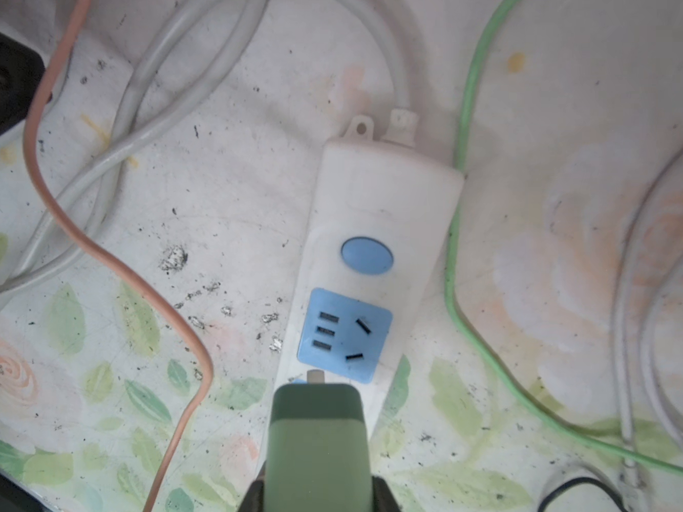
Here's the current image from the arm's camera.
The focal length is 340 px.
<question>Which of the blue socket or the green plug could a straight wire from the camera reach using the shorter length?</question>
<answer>The green plug</answer>
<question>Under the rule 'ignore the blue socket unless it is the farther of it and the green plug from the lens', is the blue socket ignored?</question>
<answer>No</answer>
